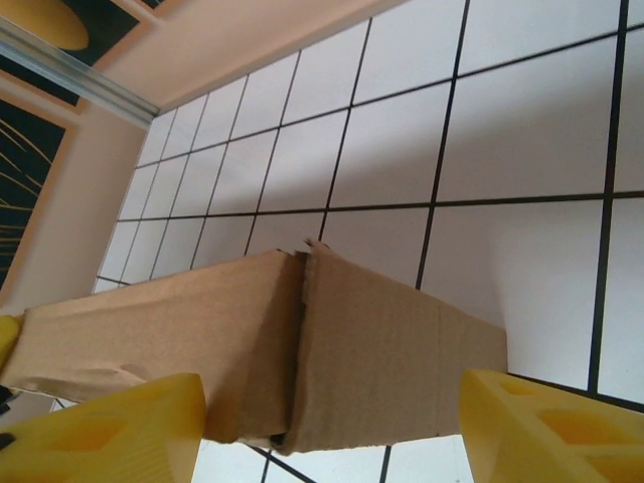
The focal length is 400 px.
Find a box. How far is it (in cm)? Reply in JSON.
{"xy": [316, 352], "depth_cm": 9.7}
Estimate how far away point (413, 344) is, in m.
0.132
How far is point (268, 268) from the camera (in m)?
0.100
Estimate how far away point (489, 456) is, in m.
0.076
